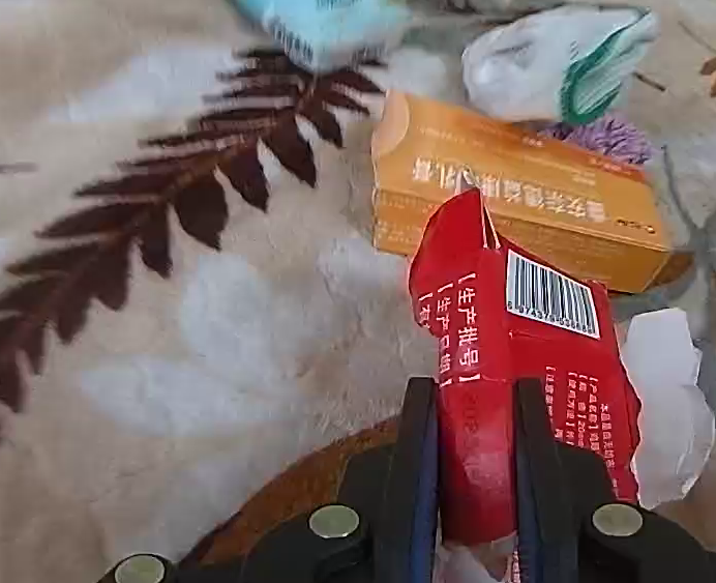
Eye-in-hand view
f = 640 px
What distance is the spot at pixel (664, 96) from the camera at (cm)?
30.6 cm.
Find a teal pack. Give the pixel, then the depth in cm.
(308, 15), 23.4 cm
At which pixel can you see the torn red box, and how far away, in cm?
(514, 339), 11.9 cm
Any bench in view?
Nope.
